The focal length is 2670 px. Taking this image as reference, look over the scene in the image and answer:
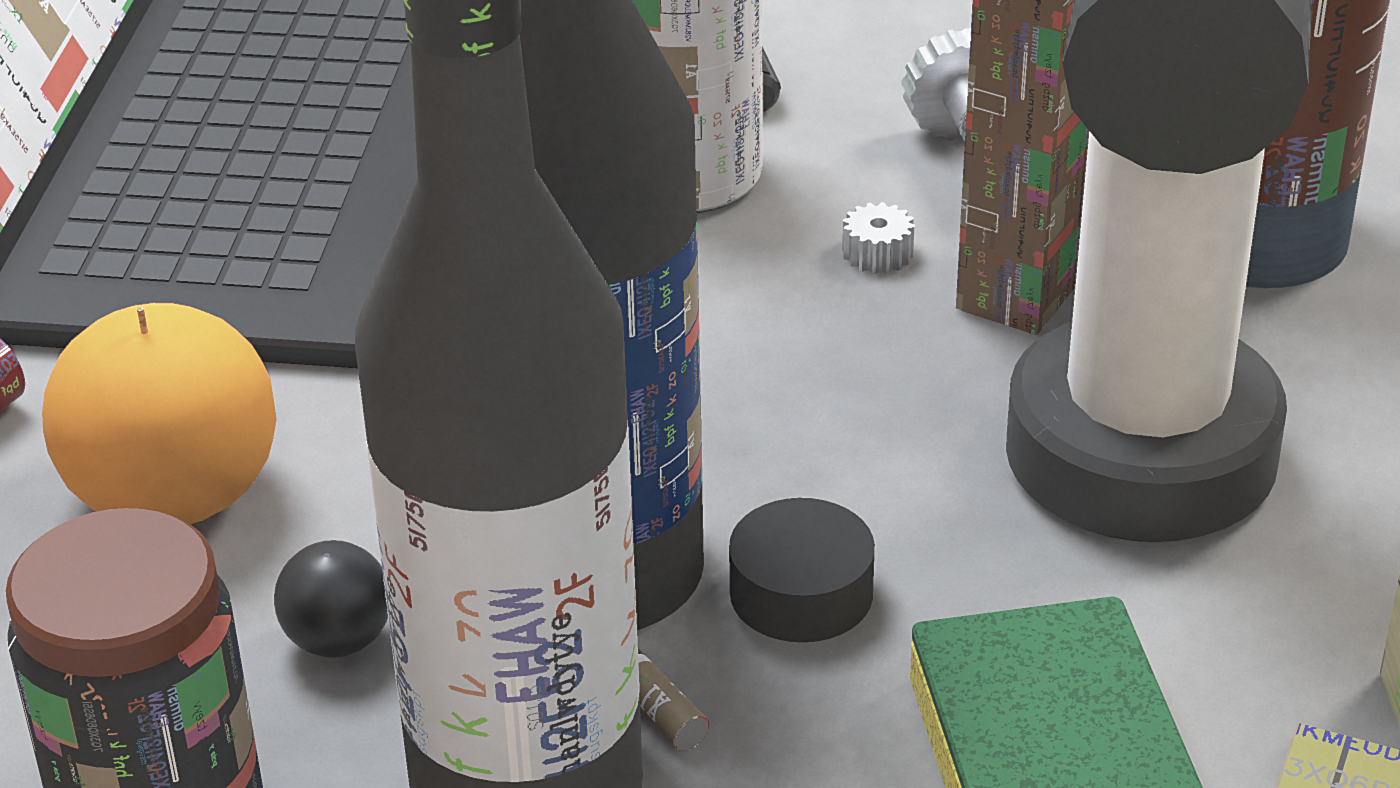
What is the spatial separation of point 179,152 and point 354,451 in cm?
20.7

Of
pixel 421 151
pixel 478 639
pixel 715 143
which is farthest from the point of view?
pixel 715 143

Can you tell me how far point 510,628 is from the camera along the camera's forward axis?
0.78m

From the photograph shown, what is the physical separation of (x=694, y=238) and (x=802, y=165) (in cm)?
30.1

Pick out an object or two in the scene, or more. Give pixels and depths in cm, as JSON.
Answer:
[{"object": "ball", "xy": [331, 598], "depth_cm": 89.2}, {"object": "gear", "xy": [878, 238], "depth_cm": 107.9}]

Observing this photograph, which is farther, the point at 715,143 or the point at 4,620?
the point at 715,143

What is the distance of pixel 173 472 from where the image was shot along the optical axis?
3.043 ft

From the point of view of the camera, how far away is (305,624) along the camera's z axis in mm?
895

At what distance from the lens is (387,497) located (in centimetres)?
76.6

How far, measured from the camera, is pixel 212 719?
0.81 metres

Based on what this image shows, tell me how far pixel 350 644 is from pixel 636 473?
11.5 centimetres

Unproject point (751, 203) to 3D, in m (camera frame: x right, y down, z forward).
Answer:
(0.022, -0.080, 1.127)

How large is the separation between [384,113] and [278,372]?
0.554ft

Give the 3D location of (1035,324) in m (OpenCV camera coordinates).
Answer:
(0.132, -0.027, 1.049)

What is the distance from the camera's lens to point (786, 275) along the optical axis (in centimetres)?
108.6

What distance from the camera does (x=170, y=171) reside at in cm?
113.0

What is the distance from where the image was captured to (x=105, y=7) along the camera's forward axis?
3.944 ft

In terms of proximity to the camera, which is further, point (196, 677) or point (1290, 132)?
point (1290, 132)
